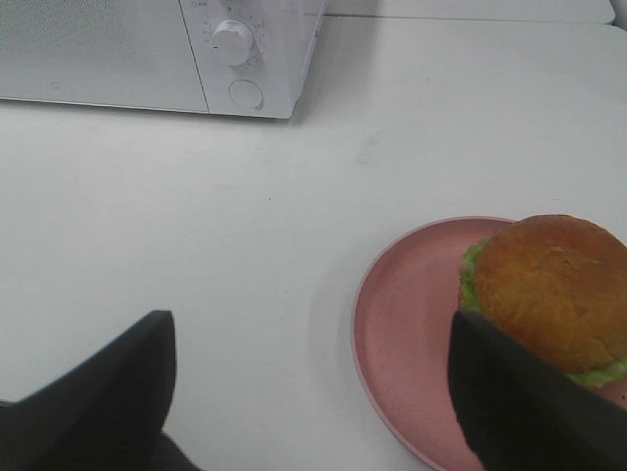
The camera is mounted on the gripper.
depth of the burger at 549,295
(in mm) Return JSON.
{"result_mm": 264}

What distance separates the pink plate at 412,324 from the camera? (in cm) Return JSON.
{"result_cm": 37.4}

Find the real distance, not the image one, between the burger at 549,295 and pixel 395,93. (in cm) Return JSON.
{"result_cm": 35.8}

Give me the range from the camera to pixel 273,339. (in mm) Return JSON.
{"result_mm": 380}

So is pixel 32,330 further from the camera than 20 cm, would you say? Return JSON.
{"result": true}

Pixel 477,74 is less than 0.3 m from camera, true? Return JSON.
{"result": false}

